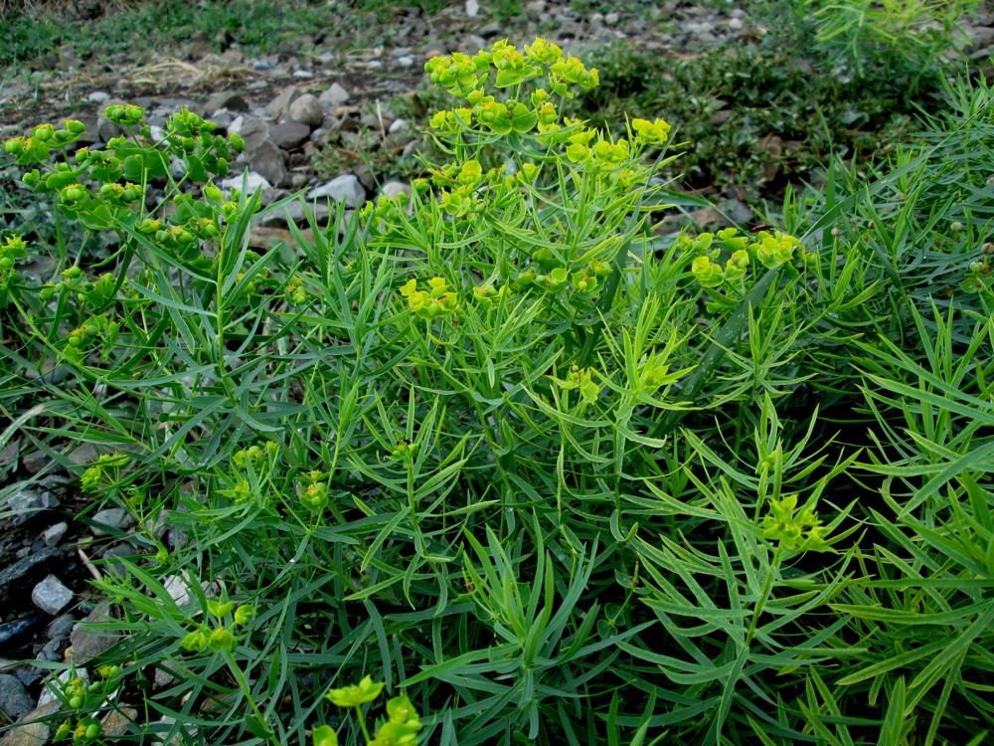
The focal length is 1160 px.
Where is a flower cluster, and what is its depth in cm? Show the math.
Position in the image: (219, 629)
Opposite edges: (185, 650), (249, 605)
Size in pixels = √((249 − 185)² + (650 − 605)²) = 78 px
Actual size ≈ 5.5 cm
Distance from the camera = focal length × actual size ÷ size in pixels = 1160 × 5.5 ÷ 78 = 81.8 cm
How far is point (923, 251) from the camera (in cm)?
107.4
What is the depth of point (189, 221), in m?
0.985
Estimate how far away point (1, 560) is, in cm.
122.7
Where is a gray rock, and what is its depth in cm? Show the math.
Position in the image: (297, 215)
Opposite edges: (260, 221), (330, 210)
Size in pixels = √((330 − 260)² + (221 − 210)²) = 71 px
Actual size ≈ 10.1 cm
Distance from the camera = focal length × actual size ÷ size in pixels = 1160 × 10.1 ÷ 71 = 165.0 cm
